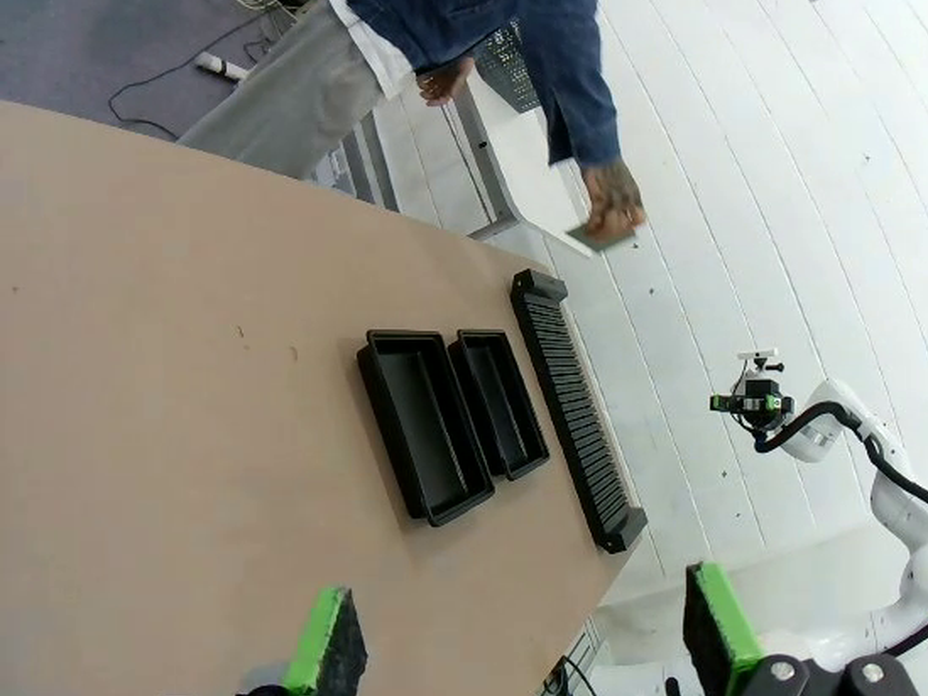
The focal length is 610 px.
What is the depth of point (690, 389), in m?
2.088
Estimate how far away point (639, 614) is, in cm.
218.7
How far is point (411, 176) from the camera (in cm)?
250.9
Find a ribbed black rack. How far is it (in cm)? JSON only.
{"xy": [614, 522], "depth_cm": 99.0}
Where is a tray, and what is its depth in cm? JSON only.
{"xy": [414, 392], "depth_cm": 63.0}
